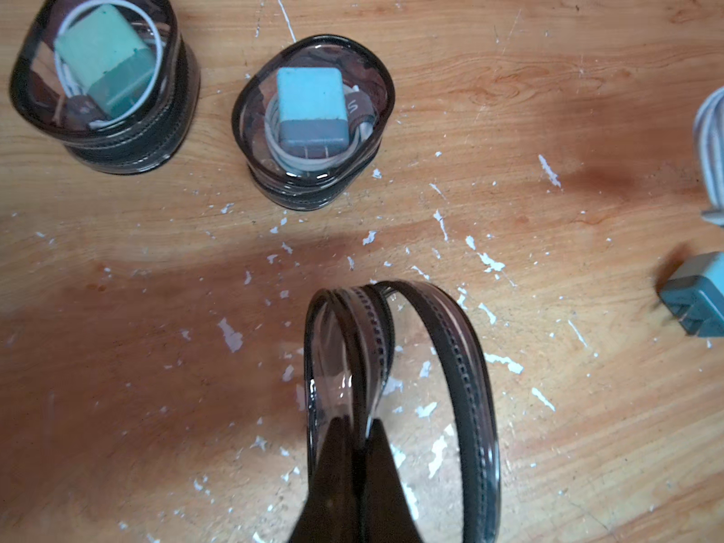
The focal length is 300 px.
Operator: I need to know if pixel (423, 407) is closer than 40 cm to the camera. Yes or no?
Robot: yes
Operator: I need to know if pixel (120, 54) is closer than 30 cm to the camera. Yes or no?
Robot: yes
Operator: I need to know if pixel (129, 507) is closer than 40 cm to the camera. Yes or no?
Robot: yes
